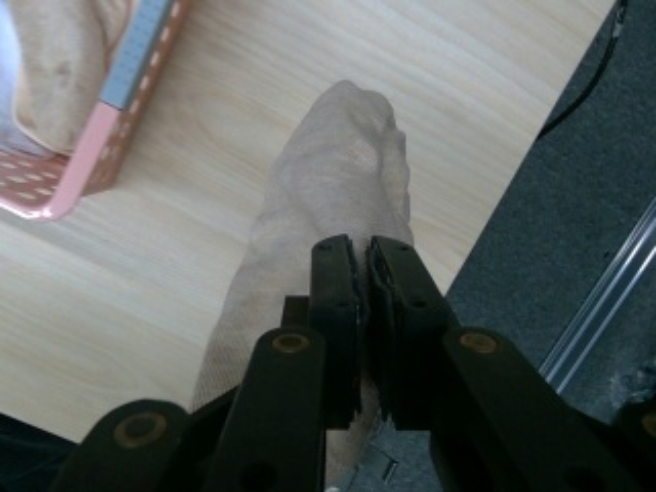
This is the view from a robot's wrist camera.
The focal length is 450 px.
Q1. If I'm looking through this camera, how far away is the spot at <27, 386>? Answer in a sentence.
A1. I'd estimate 12.1 inches.

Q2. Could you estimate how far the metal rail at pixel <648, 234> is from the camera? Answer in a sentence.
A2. That's 40.0 inches.

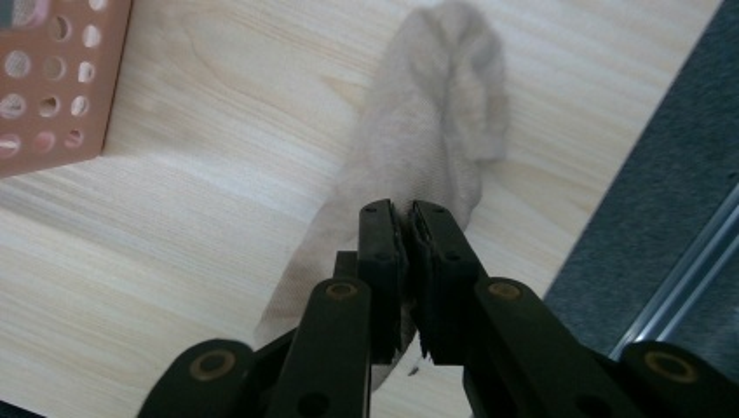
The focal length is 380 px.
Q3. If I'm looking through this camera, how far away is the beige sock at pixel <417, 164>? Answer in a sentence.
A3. I'd estimate 5.6 inches.

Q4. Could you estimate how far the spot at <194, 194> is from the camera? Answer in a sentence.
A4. That's 7.6 inches.

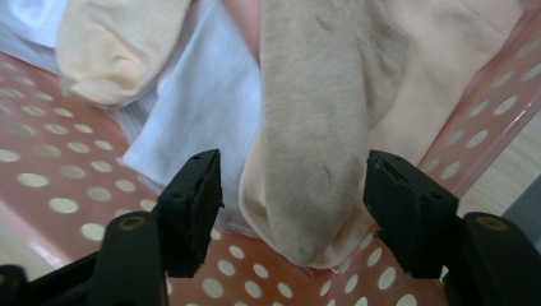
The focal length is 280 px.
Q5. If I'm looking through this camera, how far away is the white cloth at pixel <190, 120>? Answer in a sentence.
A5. I'd estimate 5.0 inches.

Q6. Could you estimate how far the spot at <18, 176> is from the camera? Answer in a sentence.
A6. That's 3.8 inches.

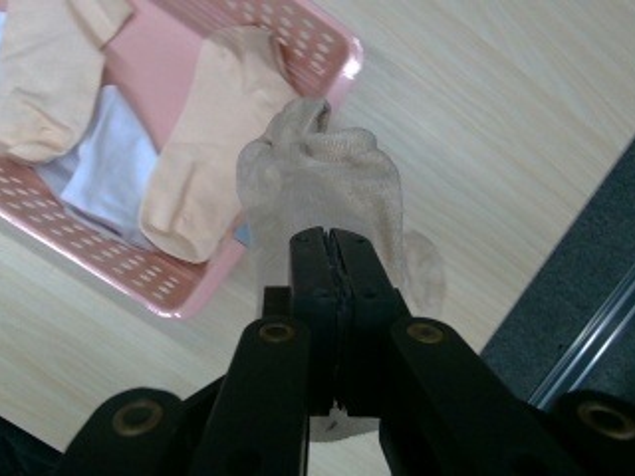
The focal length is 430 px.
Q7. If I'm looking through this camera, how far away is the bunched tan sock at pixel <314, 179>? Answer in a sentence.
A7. I'd estimate 7.0 inches.

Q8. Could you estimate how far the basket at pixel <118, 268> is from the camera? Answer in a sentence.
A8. That's 10.7 inches.

